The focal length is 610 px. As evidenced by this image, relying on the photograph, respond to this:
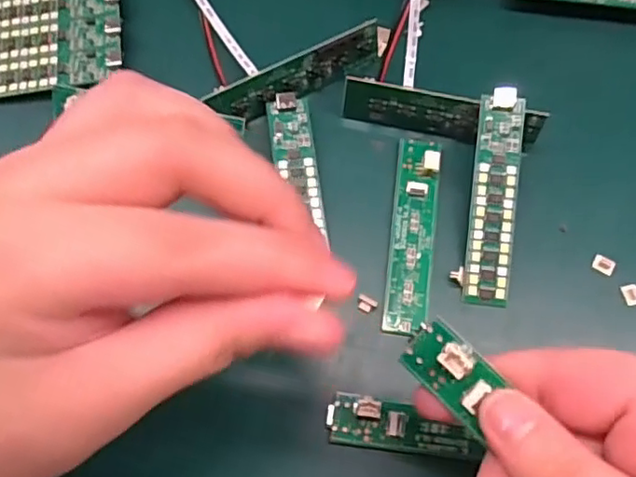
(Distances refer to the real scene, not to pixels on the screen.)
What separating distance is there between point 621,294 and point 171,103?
0.631ft

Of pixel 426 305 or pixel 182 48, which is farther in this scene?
pixel 182 48

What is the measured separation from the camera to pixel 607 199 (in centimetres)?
25.9

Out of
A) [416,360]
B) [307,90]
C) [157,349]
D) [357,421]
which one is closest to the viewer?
[157,349]

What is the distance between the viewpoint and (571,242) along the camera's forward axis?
25.1 cm

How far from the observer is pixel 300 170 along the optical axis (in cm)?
25.2

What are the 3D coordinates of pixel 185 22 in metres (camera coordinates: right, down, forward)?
(-0.062, -0.101, 0.284)

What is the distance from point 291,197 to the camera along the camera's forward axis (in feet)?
0.47

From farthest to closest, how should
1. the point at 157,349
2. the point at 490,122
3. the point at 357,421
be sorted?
the point at 490,122, the point at 357,421, the point at 157,349

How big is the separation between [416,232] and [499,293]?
0.133 feet

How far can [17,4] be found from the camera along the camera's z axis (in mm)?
275

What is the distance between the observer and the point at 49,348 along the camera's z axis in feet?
0.41

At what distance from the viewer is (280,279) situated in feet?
0.43

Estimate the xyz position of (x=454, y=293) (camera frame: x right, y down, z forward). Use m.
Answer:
(0.054, 0.022, 0.242)

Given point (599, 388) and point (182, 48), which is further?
point (182, 48)

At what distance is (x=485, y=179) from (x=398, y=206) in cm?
3.6

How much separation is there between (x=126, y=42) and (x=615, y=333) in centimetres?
23.7

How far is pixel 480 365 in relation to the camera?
0.17m

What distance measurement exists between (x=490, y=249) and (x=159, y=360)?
0.15m

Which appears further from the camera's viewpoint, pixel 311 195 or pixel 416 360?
pixel 311 195

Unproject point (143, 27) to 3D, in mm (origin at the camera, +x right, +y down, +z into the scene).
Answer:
(-79, -95, 275)

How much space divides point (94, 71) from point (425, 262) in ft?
0.54

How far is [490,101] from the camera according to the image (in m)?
0.24
